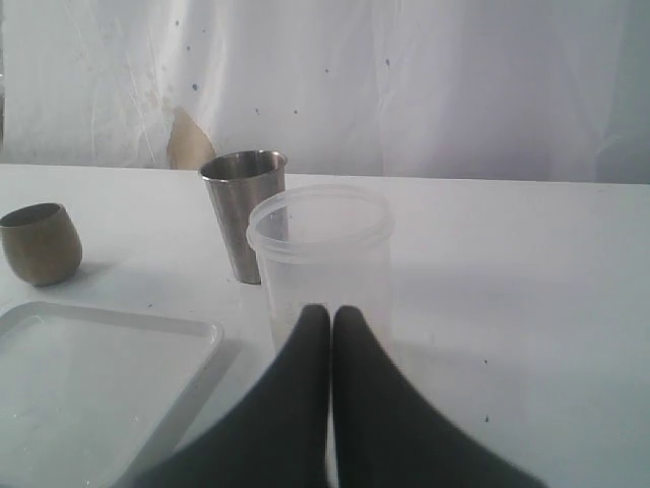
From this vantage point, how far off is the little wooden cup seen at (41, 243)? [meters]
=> 0.552 m
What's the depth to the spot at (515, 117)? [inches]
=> 28.8 in
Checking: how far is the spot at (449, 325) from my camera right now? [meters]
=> 0.440 m
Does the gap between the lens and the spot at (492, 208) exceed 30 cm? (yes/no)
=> yes
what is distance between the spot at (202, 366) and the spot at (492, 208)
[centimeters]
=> 42.4 cm
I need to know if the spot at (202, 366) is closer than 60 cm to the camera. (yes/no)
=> yes
